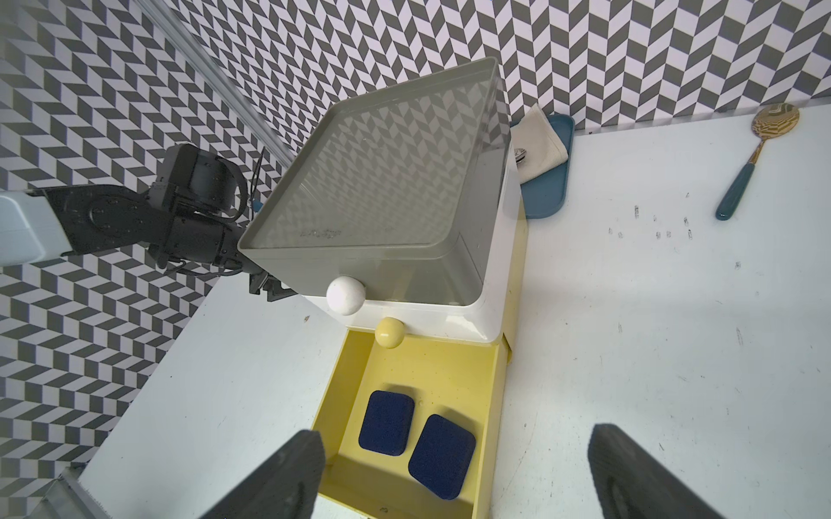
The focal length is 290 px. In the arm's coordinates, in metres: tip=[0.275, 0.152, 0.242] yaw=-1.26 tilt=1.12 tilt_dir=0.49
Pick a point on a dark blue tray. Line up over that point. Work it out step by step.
Dark blue tray: pixel (543, 190)
Spot straight below the gripper: (520, 478)
Offset right in the image: about 0.089 m
Offset up in the image: about 0.336 m
Image right, in the arm's axes = (cos(yaw), sin(yaw)) = (cos(-1.26), sin(-1.26)) = (0.306, -0.952)
Image up, in the arm's axes = (-sin(yaw), cos(yaw)) = (0.952, 0.306)
Move = offset right * image right + offset up * image up = 0.089 * (0.306, -0.952) + 0.336 * (0.952, 0.306) = (0.347, 0.018) m
New position = tip + move = (0.275, 0.152) + (0.347, 0.018) = (0.622, 0.170) m
Length of the move = sqrt(0.347^2 + 0.018^2) = 0.347 m
Lined up before the move (within 0.02 m)? 0.347 >= 0.02, so no
